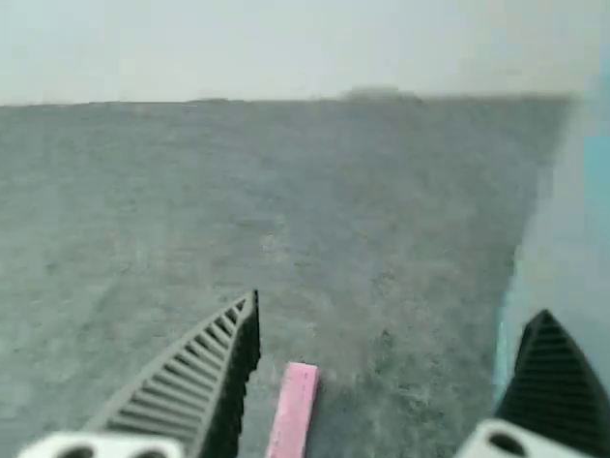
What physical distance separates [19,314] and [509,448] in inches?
11.41

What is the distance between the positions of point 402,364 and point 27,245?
0.26m

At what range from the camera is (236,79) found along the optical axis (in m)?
0.47

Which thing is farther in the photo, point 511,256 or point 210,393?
point 511,256

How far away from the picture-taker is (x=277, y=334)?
0.819 ft

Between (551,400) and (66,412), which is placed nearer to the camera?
(551,400)

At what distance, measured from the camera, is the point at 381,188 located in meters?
0.32

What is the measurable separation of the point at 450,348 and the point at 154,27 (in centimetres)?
40.0

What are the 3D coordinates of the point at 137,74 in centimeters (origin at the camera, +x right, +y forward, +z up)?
(-18.1, 47.5, 16.8)

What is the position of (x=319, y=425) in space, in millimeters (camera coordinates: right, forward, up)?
(7, 217, -98)

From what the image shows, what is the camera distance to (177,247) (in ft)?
0.97

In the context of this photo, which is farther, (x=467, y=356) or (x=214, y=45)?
(x=214, y=45)

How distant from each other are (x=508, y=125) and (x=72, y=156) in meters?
0.36

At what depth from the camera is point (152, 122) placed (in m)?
0.40

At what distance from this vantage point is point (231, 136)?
0.37 meters

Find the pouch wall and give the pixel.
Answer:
(579, 249)

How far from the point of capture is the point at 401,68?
43.0 centimetres

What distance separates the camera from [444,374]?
9.08 inches
